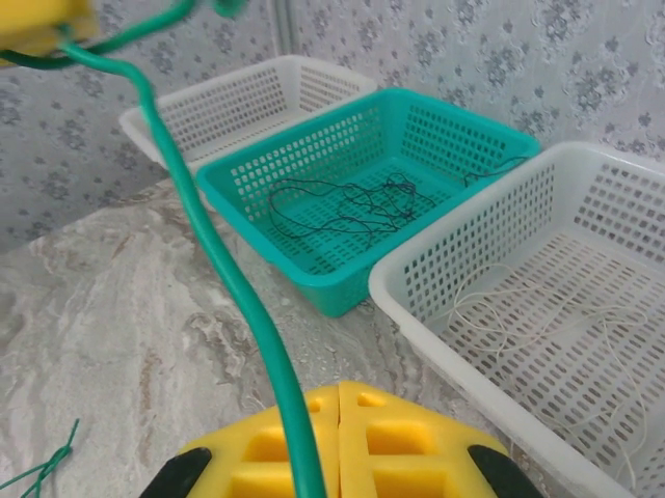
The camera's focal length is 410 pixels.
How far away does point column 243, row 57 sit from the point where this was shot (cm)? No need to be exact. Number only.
75
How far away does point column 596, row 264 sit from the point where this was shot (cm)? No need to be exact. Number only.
46
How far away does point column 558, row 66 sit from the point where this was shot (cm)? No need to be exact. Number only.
46
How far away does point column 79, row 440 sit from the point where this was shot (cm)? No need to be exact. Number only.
37
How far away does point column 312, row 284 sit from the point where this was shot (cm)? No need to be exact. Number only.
34
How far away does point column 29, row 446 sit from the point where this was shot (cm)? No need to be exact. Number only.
37
